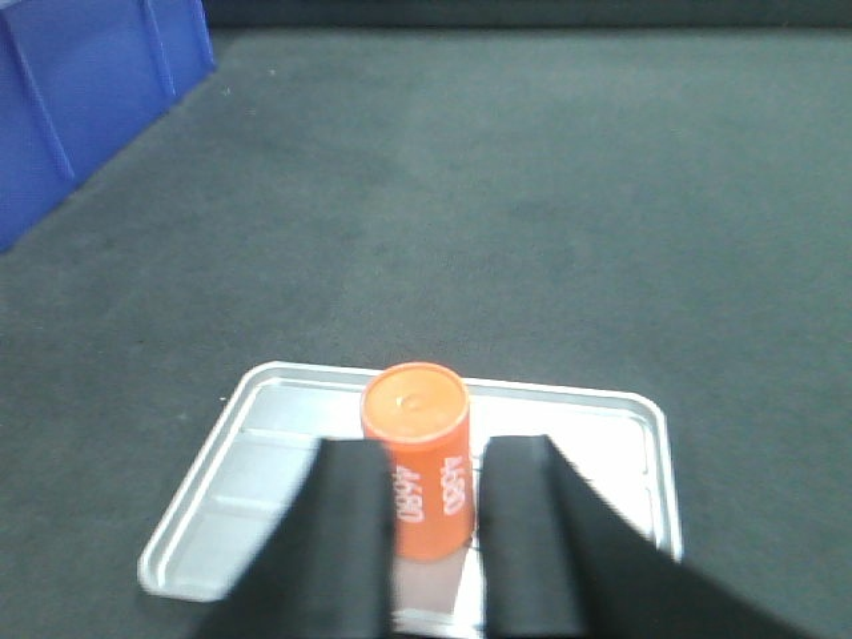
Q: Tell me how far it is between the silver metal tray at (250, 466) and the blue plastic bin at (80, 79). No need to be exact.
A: That's roughly 42 cm.
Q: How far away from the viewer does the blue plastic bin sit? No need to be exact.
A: 58 cm from the camera.
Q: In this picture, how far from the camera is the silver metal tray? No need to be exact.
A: Somewhere near 34 cm.
